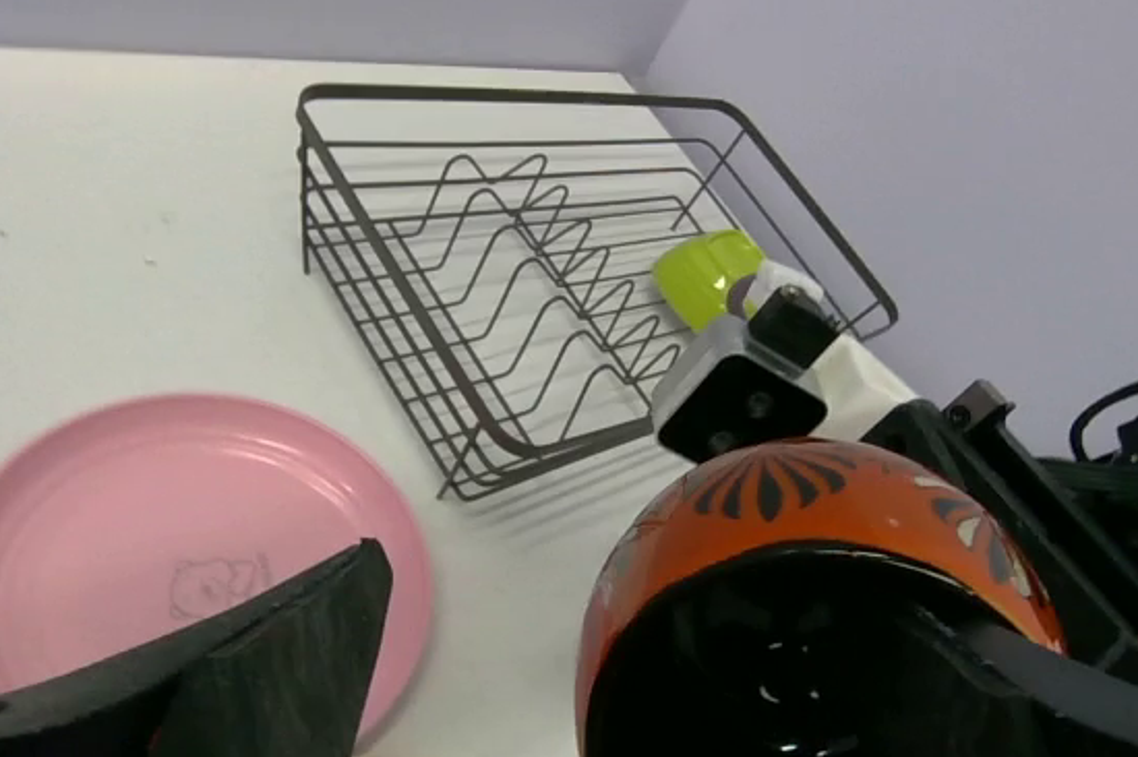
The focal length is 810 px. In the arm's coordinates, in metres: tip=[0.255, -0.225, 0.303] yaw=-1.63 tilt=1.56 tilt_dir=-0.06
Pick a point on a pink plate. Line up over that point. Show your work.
Pink plate: at (156, 511)
Spot straight below the gripper: (606, 562)
Offset right in the picture ≈ -0.108 m
Offset up in the picture ≈ 0.148 m
Picture right, in the arm's axes = (cos(yaw), sin(yaw)) = (cos(-1.63), sin(-1.63)) = (-0.059, -0.998)
Picture up, in the arm's axes = (-sin(yaw), cos(yaw)) = (0.998, -0.059)
Move = offset right × picture right + offset up × picture up = -0.108 × (-0.059, -0.998) + 0.148 × (0.998, -0.059) = (0.154, 0.099) m
New position = tip + move = (0.255, -0.225) + (0.154, 0.099) = (0.409, -0.126) m
Length of the move = √(0.154² + 0.099²) = 0.183 m
Already lined up (within 0.02 m)? 0.183 ≥ 0.02, so no
